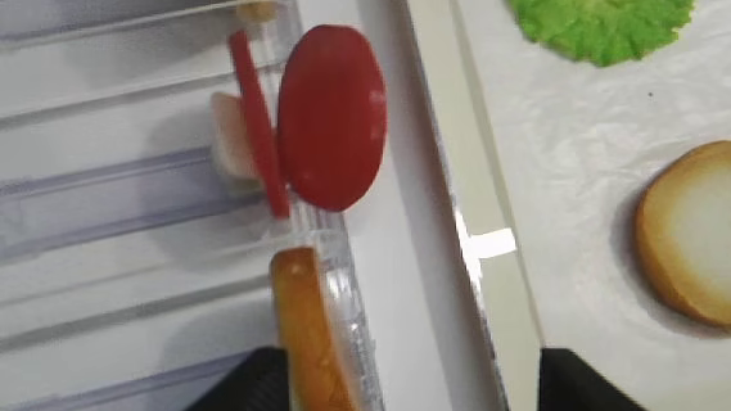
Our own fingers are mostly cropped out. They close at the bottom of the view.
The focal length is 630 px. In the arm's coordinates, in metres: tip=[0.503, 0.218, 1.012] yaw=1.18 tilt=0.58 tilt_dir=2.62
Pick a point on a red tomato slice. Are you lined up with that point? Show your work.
Red tomato slice: at (332, 120)
Spot straight below the gripper: (378, 383)
Offset right in the picture ≈ -0.023 m
Offset up in the picture ≈ 0.114 m
Picture right, in the arm's axes = (cos(yaw), sin(yaw)) = (cos(1.18), sin(1.18)) = (0.381, 0.925)
Picture up, in the arm's axes = (-sin(yaw), cos(yaw)) = (-0.925, 0.381)
Move = offset right * picture right + offset up * picture up = -0.023 * (0.381, 0.925) + 0.114 * (-0.925, 0.381) = (-0.114, 0.022) m
Target = tip + move = (0.503, 0.218) + (-0.114, 0.022) = (0.389, 0.240) m
Length of the move = sqrt((-0.114)^2 + 0.022^2) = 0.116 m
Lined up (within 0.02 m)? 0.116 >= 0.02, so no
